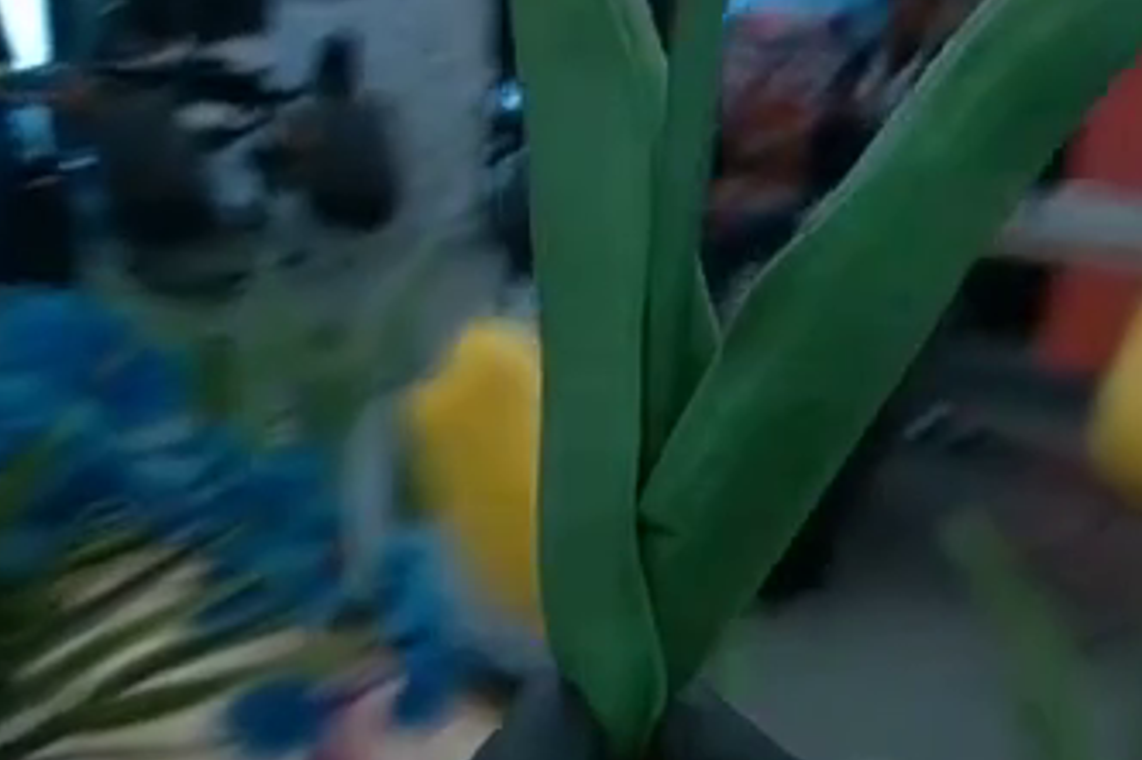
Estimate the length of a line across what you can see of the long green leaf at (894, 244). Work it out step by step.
Real span: about 1.3 cm
Edge pixels: (833, 200), (955, 289)
Apparent span = sqrt((955 - 833)^2 + (289 - 200)^2) = 151 px
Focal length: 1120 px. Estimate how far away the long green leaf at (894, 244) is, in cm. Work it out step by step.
Distance = focal length * real span / apparent span = 1120 * 1.3 / 151 = 9.6 cm
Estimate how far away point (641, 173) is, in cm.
9.9
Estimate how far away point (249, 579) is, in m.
0.322
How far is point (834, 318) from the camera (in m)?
0.098
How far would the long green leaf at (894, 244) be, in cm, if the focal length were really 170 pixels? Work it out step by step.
Distance = focal length * real span / apparent span = 170 * 1.3 / 151 = 1.5 cm
